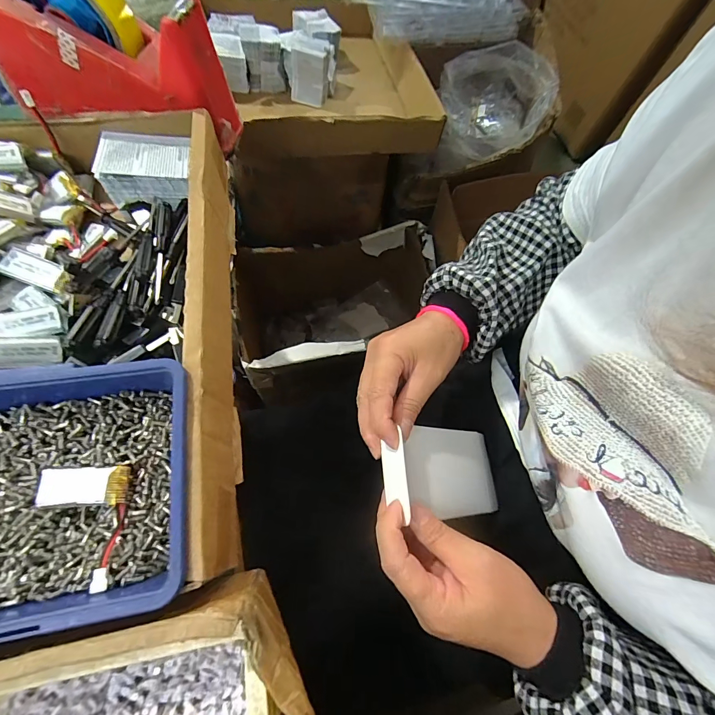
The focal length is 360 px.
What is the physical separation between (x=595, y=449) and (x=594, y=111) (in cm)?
163.8

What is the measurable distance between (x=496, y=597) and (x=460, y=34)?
82.2cm

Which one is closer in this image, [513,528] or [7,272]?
[7,272]

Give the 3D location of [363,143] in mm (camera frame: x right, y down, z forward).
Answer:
(10, -331, 557)

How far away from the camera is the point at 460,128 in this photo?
0.679 m

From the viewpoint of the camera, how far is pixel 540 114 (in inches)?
25.66

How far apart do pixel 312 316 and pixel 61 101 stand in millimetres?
702

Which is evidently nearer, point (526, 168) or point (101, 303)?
point (101, 303)

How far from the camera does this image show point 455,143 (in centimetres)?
67.2

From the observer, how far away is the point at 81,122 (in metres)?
0.287

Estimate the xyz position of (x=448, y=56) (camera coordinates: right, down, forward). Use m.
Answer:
(0.169, -0.558, 0.670)

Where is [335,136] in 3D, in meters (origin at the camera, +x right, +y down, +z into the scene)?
(-0.033, -0.331, 0.541)

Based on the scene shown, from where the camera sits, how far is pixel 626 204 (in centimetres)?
22.8

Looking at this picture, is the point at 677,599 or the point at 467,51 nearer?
the point at 677,599

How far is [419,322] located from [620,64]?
1.540 m

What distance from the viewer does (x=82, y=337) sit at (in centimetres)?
23.4

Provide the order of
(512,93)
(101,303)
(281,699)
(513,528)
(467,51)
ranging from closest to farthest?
(281,699), (101,303), (513,528), (467,51), (512,93)

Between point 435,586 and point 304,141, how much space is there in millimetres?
581

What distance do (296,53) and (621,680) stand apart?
78.1cm

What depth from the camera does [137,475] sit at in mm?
205

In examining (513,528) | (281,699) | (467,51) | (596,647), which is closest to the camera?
(281,699)

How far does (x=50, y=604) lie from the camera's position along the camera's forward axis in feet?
0.556

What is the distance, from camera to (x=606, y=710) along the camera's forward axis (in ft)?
0.620
